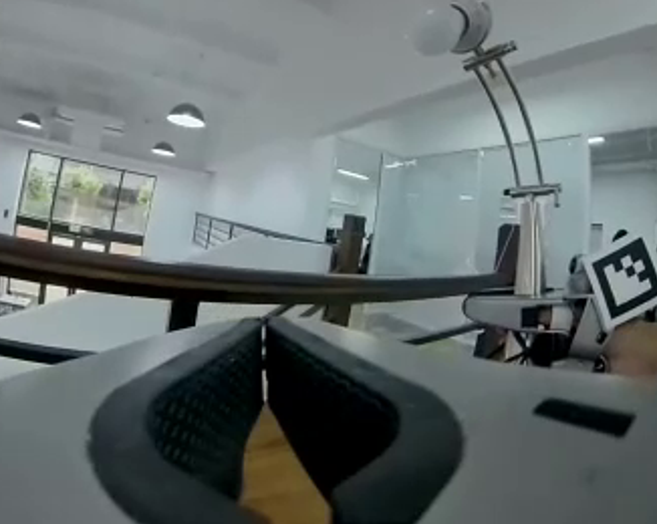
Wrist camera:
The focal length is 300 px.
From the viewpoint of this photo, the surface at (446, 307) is 404.9 centimetres away.
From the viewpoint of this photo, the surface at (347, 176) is 451.6 centimetres away.
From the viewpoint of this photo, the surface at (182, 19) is 278.8 centimetres away.
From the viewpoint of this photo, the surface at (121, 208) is 559.2 centimetres away.
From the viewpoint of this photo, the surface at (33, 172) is 440.9 centimetres away.
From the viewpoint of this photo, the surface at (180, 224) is 620.7 centimetres away.
